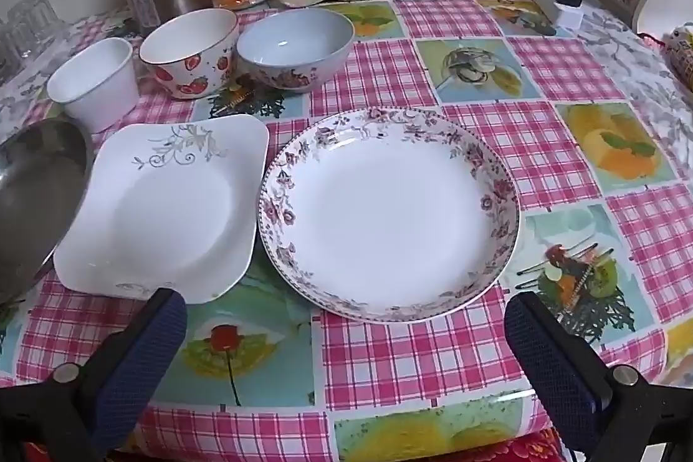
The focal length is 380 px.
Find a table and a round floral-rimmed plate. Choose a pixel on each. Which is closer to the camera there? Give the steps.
Table: at (397, 363), depth ≈ 20.7 cm
Round floral-rimmed plate: at (389, 217), depth ≈ 27.2 cm
Compare the depths: 20.7 < 27.2
Answer: table
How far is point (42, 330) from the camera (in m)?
0.215
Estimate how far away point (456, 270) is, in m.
0.240
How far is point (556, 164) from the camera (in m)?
0.300
